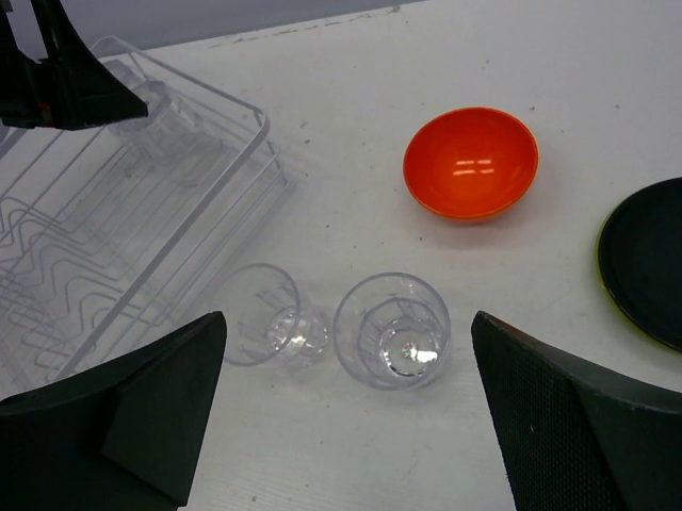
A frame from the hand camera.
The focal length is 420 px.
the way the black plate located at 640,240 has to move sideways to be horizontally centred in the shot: left.
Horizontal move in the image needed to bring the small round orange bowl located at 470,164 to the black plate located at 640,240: right.
